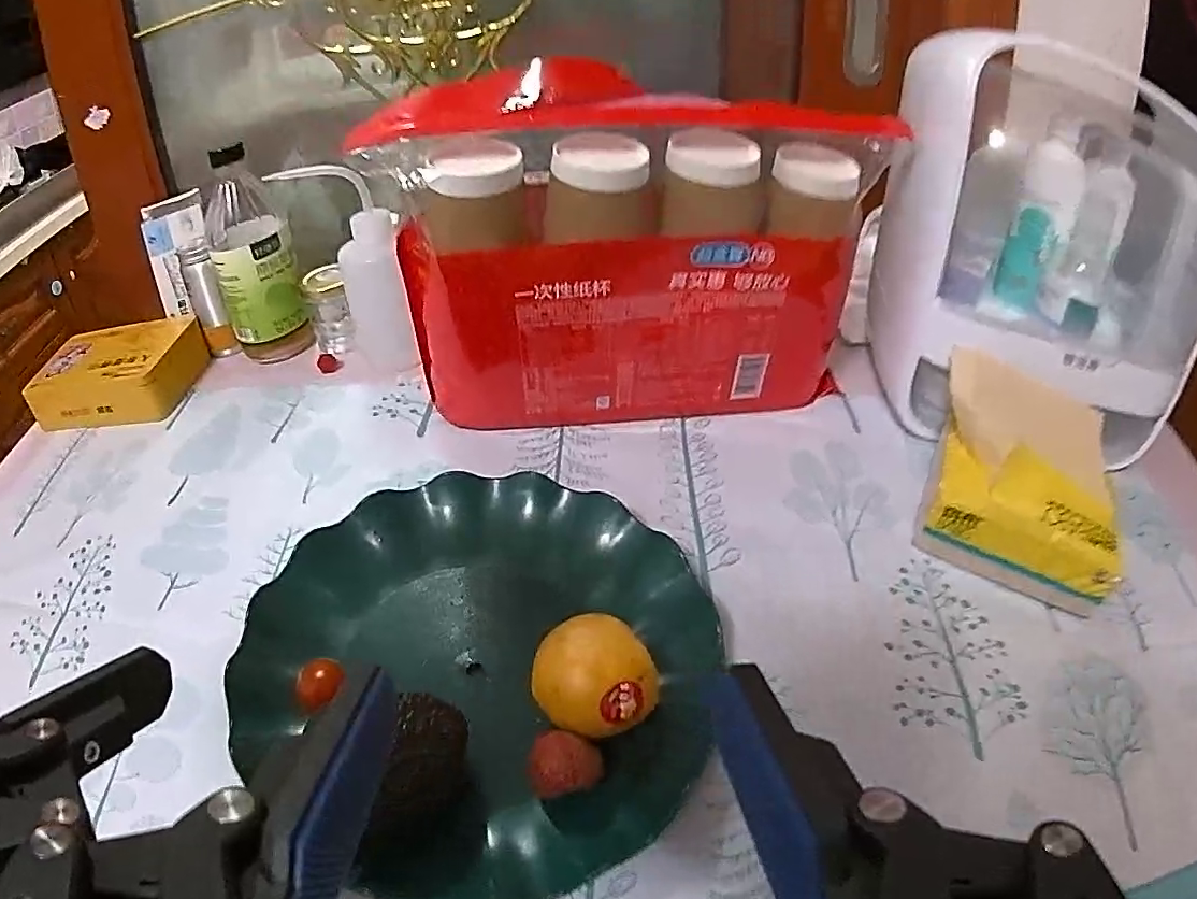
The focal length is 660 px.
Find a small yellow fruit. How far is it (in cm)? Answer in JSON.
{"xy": [595, 678], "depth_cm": 26.3}
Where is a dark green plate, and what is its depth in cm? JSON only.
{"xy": [446, 581], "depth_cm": 35.5}
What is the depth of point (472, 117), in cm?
30.9
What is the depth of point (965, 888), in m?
0.061
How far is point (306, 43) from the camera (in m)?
0.448
